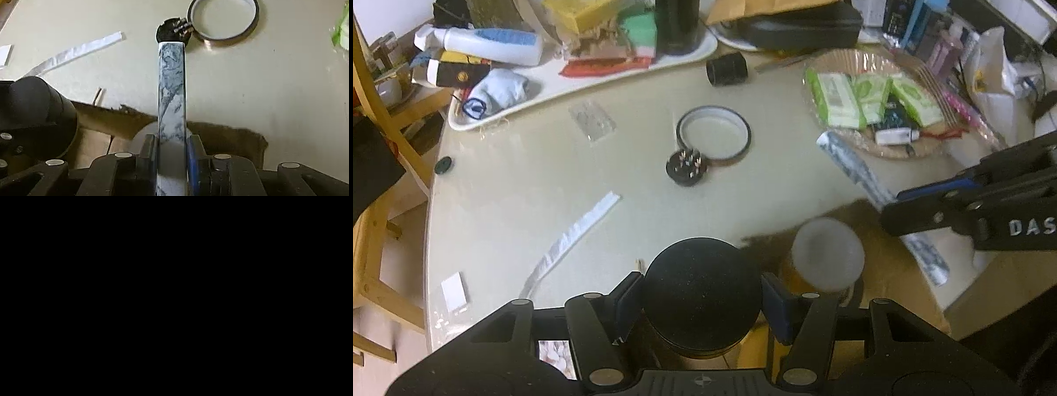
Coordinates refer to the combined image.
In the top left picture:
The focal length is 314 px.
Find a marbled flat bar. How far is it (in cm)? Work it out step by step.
Pixel: (170, 94)
Opposite edges: (157, 135), (185, 135)
Apparent span = 185 - 157 = 28 px
Actual span ≈ 1.3 cm
Depth = focal length · actual span / apparent span = 314 · 1.3 / 28 = 14.6 cm
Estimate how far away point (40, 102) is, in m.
0.206
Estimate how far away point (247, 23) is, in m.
0.362
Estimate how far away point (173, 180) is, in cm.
13.3
